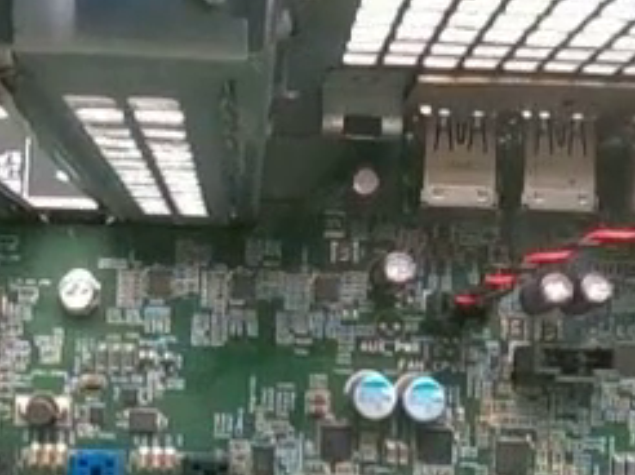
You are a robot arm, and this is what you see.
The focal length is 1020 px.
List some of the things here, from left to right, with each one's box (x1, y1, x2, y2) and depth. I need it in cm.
1. cylindrical capacitor: [346, 369, 398, 421], 18.6 cm
2. cylindrical capacitor: [398, 374, 449, 426], 18.6 cm

